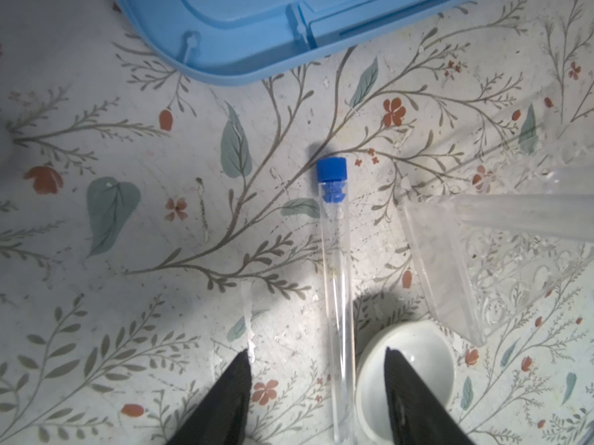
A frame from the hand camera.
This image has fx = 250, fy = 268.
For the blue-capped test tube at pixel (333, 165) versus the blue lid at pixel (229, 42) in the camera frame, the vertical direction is down.
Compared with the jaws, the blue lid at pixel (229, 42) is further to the left in the image.
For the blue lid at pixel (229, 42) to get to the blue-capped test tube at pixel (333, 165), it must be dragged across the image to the right.
